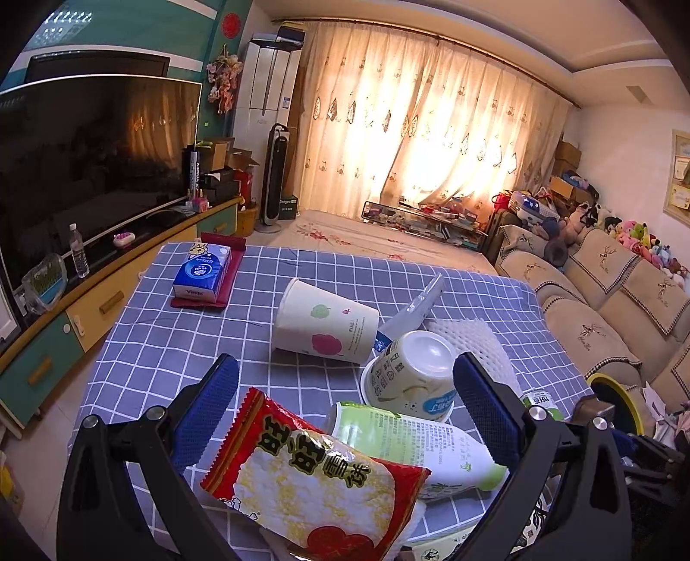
1. If I'm looking through this camera, how far away is pixel (539, 241)?
around 179 centimetres
2. Pick the nearer of pixel (257, 178) and pixel (224, 364).
pixel (224, 364)
3. Which one is closer up, pixel (425, 178) or pixel (431, 440)?
pixel (431, 440)
